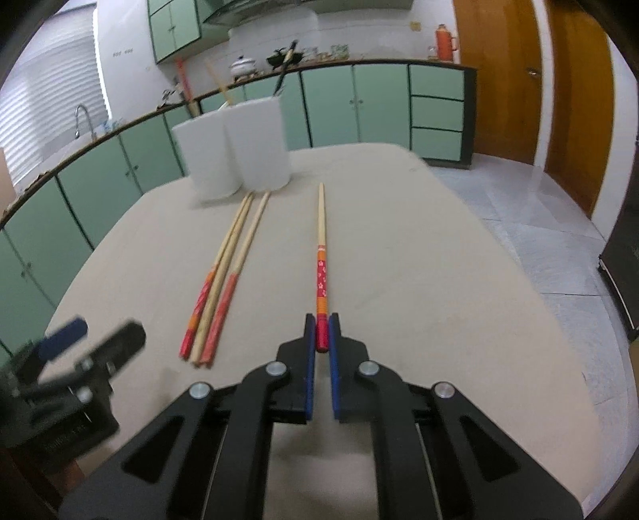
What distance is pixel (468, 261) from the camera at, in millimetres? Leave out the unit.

176

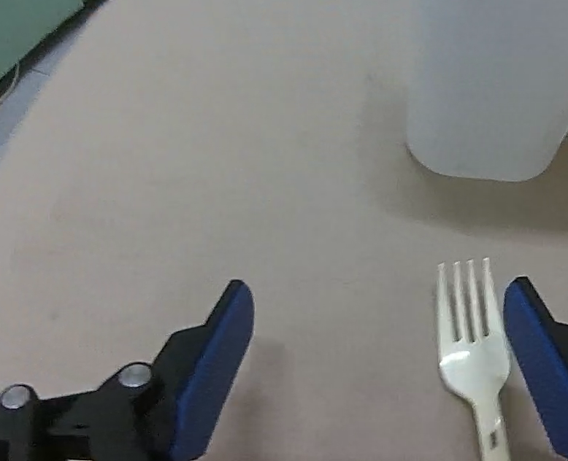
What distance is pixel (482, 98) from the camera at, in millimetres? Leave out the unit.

130

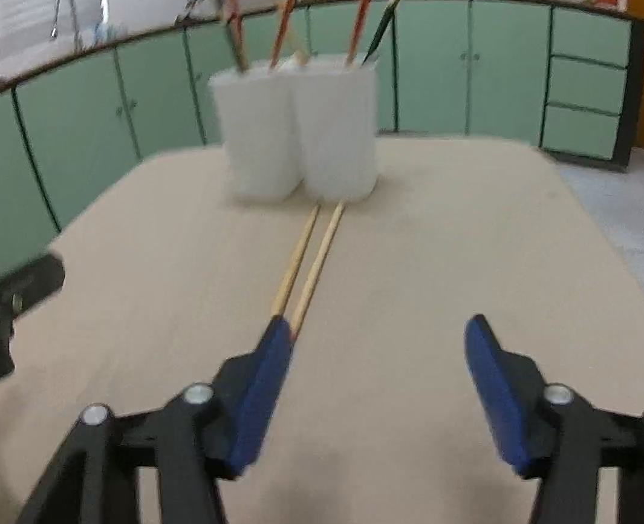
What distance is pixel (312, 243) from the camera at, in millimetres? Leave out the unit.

296

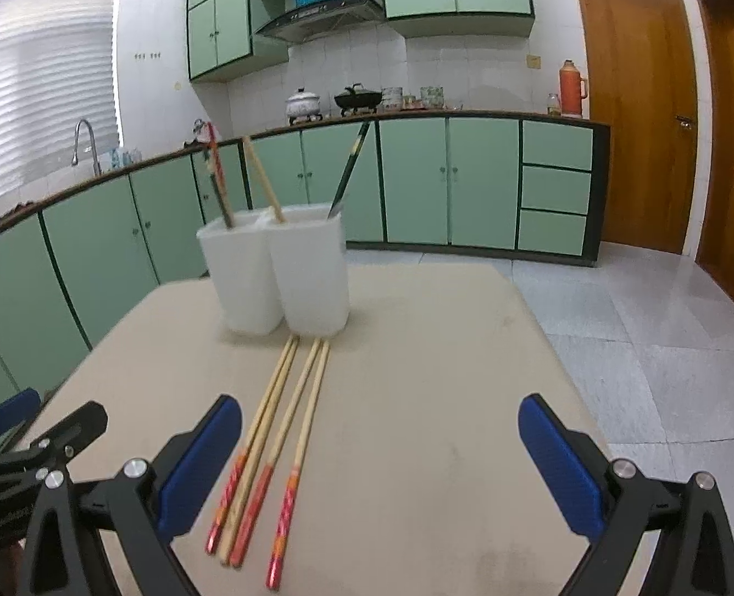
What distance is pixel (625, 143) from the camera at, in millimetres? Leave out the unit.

1547

